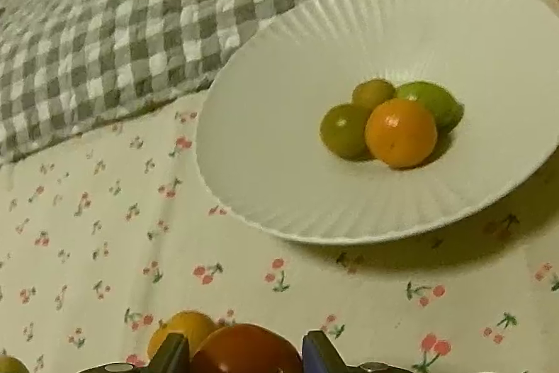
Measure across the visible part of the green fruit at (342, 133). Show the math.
Real size ≈ 2.8 cm
Edge pixels: (341, 157), (345, 104)
Size in pixels = √((345 - 341)² + (157 - 104)²) = 53 px
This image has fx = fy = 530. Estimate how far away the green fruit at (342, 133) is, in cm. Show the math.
Depth = focal length · real size / size in pixels = 530 · 2.8 / 53 = 28.0 cm
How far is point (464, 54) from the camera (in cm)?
27.9
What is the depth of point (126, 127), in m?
0.415
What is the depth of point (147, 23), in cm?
40.3
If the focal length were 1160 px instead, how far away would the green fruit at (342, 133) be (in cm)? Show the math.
Depth = focal length · real size / size in pixels = 1160 · 2.8 / 53 = 61.3 cm
